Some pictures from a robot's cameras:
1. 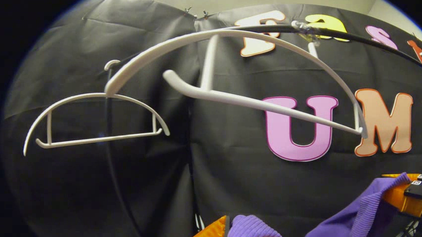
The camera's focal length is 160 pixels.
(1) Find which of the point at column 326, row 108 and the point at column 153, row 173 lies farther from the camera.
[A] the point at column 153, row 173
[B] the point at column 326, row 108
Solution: A
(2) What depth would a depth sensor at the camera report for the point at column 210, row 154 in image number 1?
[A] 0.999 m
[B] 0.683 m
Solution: B
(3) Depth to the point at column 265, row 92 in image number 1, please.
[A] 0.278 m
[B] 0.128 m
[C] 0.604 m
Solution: C
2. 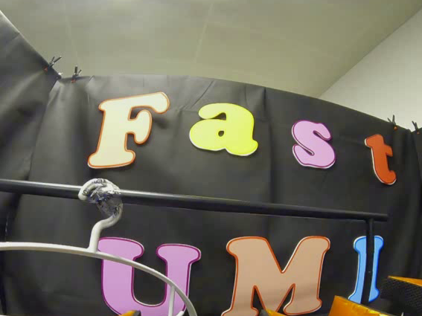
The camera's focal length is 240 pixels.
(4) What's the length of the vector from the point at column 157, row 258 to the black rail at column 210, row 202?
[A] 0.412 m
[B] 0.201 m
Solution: A
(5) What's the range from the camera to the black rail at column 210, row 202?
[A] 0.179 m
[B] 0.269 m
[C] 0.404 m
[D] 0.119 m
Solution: B
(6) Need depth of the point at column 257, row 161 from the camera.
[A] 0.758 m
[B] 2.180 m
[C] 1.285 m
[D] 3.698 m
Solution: A
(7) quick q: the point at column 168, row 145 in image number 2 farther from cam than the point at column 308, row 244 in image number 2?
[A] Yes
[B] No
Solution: A
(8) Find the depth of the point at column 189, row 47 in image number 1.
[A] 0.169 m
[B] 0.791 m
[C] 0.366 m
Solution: B
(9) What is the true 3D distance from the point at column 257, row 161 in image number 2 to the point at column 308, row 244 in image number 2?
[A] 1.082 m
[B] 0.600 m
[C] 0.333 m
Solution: C
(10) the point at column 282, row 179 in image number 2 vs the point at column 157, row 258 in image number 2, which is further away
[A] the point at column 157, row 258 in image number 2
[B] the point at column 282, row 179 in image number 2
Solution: B
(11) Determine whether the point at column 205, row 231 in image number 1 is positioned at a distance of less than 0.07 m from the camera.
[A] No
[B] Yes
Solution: A
